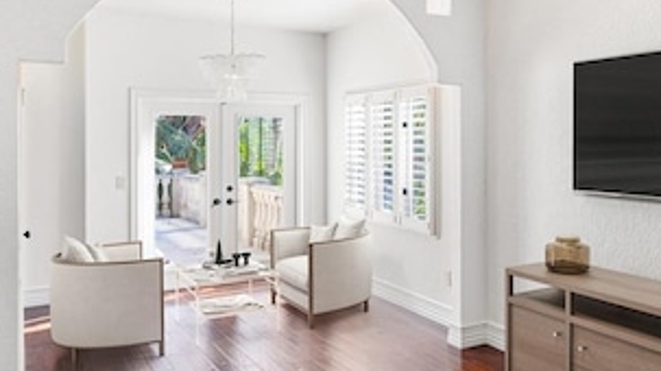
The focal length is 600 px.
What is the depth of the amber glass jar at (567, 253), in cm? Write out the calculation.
Opposite edges: (544, 255), (590, 255)
True size ≈ 25.7 cm
Size in the image = 590 - 544 = 46 px
Distance = focal length × true size / size in the image = 600 × 25.7 / 46 = 335.2 cm
